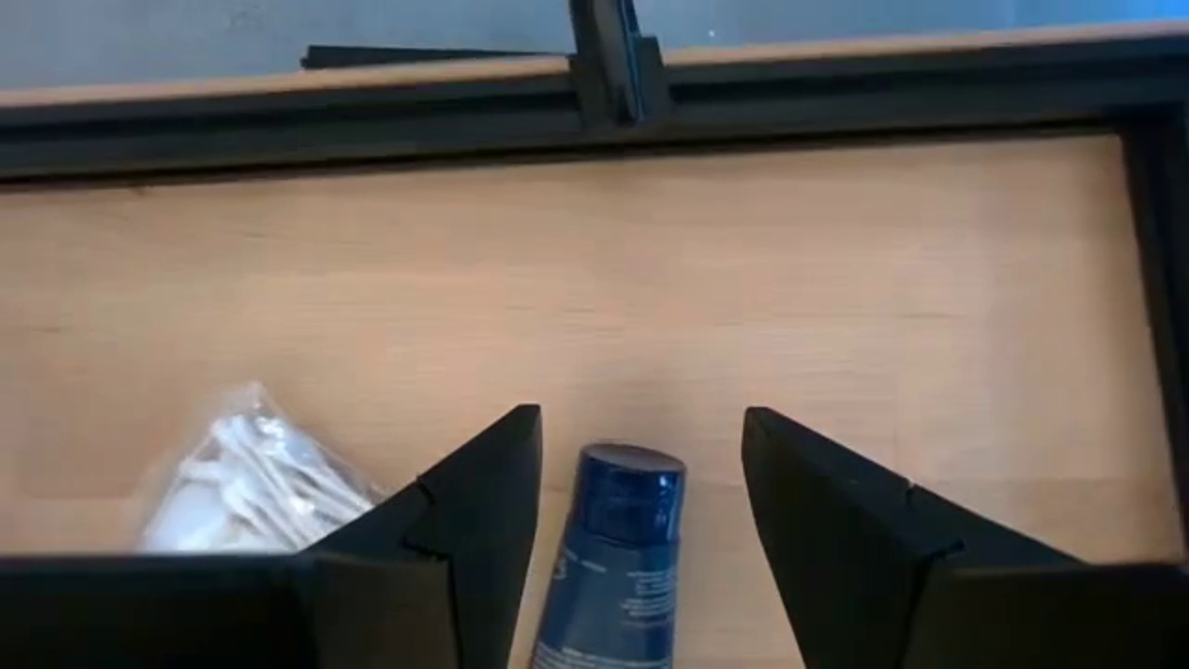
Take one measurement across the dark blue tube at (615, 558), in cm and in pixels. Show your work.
True size ~ 2.9 cm
Edge pixels: (560, 555), (676, 562)
Size in pixels = sqrt((676 - 560)**2 + (562 - 555)**2) = 116 px
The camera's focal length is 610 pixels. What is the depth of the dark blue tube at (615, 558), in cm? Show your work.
Distance = focal length * true size / size in pixels = 610 * 2.9 / 116 = 15.2 cm
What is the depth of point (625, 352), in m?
0.179
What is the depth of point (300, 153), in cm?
18.2
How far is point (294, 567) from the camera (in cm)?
3.4
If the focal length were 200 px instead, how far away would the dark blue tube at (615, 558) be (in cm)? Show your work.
Distance = focal length * true size / size in pixels = 200 * 2.9 / 116 = 5.0 cm
